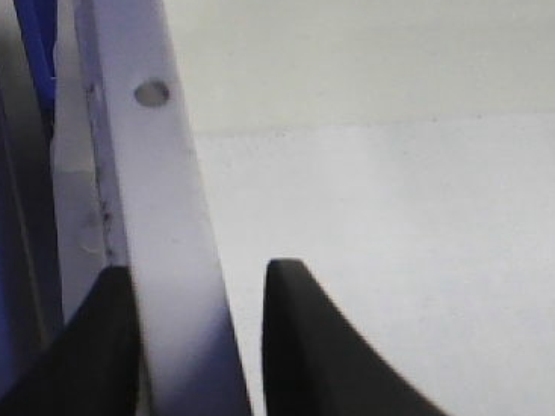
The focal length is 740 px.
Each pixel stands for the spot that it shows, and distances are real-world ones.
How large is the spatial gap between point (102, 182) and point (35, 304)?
0.22 meters

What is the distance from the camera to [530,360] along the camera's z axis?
36.1cm

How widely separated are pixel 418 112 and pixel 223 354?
0.32 meters

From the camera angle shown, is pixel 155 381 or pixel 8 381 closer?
pixel 155 381

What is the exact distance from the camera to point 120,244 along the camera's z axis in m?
0.11

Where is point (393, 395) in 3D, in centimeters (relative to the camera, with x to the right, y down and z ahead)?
(1.2, 2.0, 8.5)

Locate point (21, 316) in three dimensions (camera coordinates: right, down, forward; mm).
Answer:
(-112, 48, 325)

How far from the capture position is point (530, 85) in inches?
16.13

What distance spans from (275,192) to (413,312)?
85mm

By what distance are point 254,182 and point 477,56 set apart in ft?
0.41

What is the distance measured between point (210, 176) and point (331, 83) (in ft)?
0.26

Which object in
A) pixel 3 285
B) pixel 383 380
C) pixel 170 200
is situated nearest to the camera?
pixel 383 380

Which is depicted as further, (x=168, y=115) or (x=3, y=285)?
(x=3, y=285)

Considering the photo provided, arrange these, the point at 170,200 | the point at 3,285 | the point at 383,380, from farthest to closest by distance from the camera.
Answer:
the point at 3,285
the point at 170,200
the point at 383,380

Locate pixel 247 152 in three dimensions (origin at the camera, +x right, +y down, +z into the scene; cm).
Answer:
(-1.5, -2.8, 37.9)

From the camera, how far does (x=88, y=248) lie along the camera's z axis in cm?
35.7

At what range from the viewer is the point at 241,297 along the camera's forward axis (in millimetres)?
345

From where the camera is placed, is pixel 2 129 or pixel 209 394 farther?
pixel 2 129

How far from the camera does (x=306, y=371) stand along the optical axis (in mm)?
89

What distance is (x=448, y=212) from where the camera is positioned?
1.281 ft

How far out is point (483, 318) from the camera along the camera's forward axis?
36.7 cm

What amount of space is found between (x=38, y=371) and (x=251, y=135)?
11.93 inches

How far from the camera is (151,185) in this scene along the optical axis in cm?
11.0
